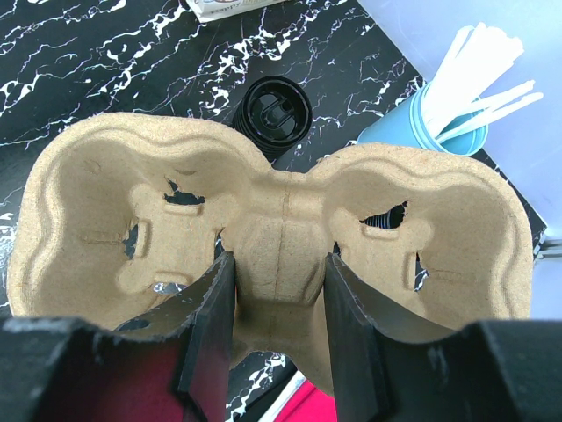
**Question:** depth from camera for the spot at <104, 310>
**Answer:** It's about 15.7 cm away.

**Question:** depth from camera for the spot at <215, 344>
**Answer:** It's about 9.2 cm away.

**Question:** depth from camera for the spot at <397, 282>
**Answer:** It's about 17.8 cm away.

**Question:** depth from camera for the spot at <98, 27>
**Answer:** It's about 45.9 cm away.

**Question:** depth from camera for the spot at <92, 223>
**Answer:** It's about 15.3 cm away.

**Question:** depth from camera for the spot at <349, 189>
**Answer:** It's about 15.5 cm away.

